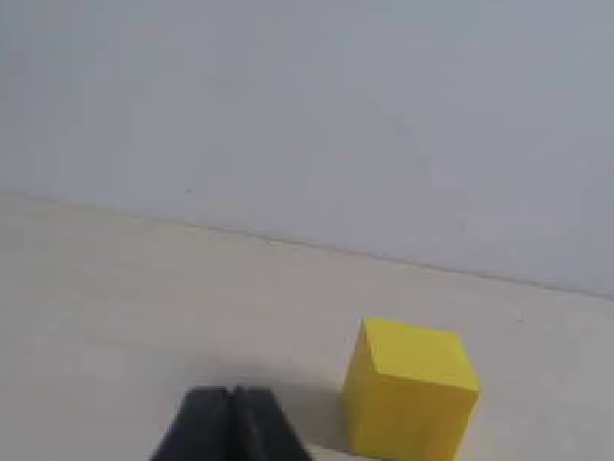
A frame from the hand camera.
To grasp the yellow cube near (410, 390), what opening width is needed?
7.9 centimeters

